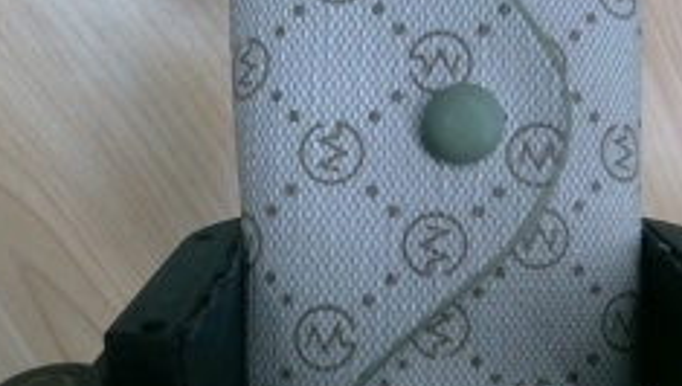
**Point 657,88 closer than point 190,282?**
No

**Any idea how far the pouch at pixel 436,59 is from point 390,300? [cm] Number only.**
3.2

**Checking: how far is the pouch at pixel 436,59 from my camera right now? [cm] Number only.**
8.3

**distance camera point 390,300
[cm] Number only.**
8.3

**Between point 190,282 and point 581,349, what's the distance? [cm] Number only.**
5.3

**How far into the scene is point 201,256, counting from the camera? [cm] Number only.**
8.5

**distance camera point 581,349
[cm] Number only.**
8.3

